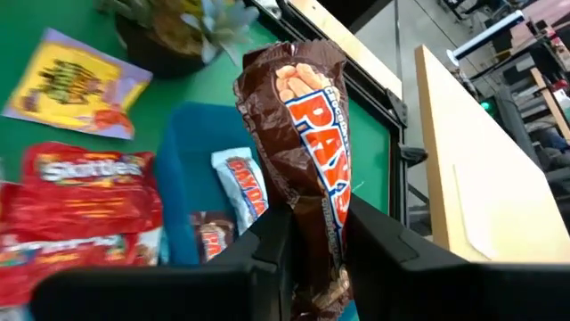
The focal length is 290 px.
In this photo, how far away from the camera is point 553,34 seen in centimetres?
323.5

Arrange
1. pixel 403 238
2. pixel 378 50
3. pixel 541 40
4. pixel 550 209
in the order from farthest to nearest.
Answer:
pixel 541 40 > pixel 378 50 > pixel 550 209 > pixel 403 238

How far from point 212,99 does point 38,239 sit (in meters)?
0.192

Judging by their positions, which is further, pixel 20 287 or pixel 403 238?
pixel 20 287

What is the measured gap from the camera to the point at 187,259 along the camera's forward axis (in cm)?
18.0

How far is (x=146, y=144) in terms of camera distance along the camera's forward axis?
248 mm

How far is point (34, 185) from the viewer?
0.183 m

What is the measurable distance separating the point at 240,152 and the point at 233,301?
23.8 centimetres

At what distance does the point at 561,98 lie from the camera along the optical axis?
104.09 inches

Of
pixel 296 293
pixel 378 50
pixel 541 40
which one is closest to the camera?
pixel 296 293

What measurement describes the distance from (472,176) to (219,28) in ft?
2.087

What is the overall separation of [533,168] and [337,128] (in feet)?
4.424

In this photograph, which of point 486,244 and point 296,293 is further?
point 486,244

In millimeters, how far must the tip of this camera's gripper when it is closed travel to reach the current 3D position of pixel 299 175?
33

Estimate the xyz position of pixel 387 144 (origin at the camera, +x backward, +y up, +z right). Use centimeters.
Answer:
(-50.5, 2.8, 18.3)

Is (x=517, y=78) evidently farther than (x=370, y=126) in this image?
Yes

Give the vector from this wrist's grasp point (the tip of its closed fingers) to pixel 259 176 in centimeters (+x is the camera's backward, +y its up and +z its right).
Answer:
(-15.5, 0.4, -3.2)

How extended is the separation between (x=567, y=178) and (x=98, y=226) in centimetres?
328.1

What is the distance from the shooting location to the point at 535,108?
3.015 meters

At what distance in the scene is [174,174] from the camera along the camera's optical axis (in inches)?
7.72

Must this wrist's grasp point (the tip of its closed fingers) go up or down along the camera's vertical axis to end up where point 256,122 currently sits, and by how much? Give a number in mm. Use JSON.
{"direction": "up", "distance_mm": 30}

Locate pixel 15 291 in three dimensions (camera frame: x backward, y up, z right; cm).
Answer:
(-16.1, -7.3, -15.0)

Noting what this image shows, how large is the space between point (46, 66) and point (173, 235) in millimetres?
164

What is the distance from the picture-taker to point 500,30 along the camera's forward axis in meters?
3.783

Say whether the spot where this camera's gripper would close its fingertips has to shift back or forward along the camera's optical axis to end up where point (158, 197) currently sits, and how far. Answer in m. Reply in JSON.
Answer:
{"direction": "forward", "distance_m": 0.113}

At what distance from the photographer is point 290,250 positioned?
0.080 metres

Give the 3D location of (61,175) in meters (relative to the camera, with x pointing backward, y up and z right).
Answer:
(-0.194, -0.010, -0.150)
